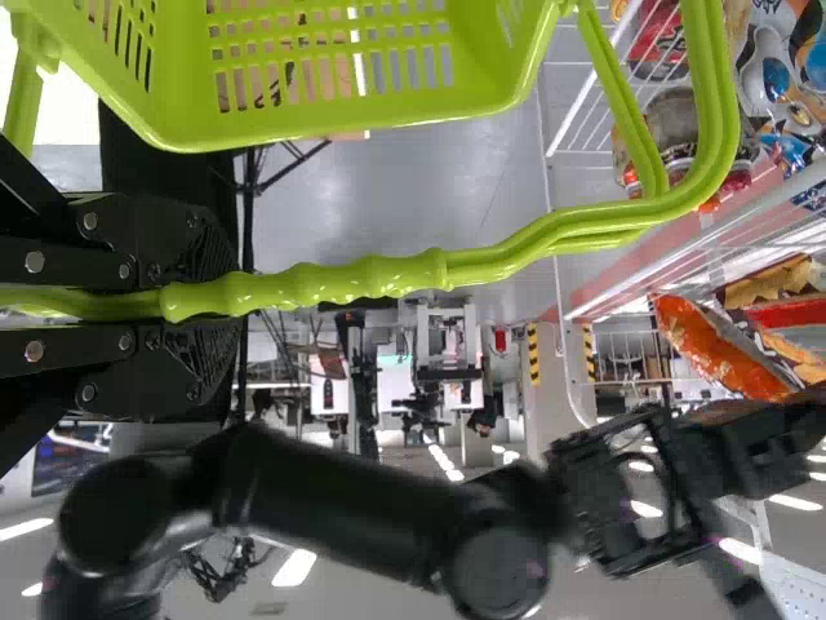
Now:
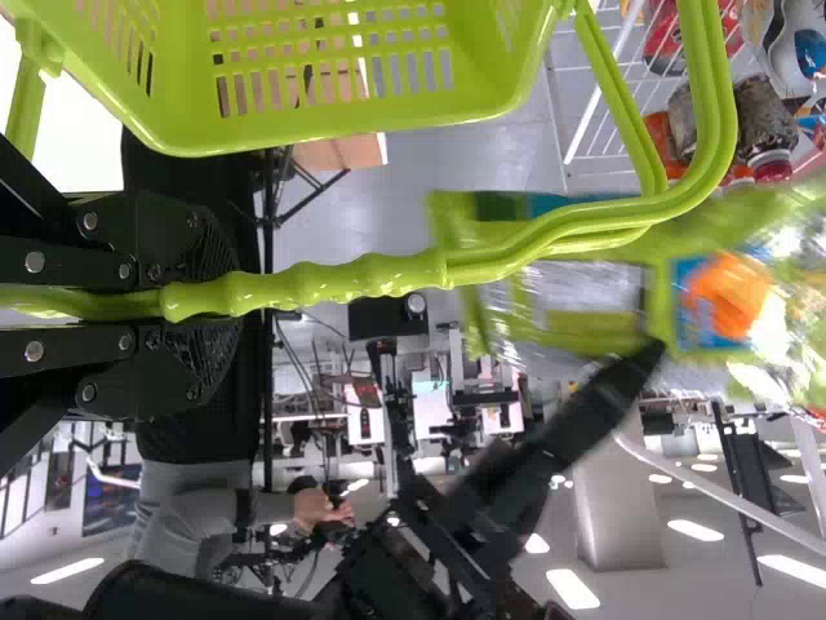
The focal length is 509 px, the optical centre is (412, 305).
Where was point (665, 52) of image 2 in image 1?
[649, 58]
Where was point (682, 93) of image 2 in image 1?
[659, 100]
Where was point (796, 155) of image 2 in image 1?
[754, 167]
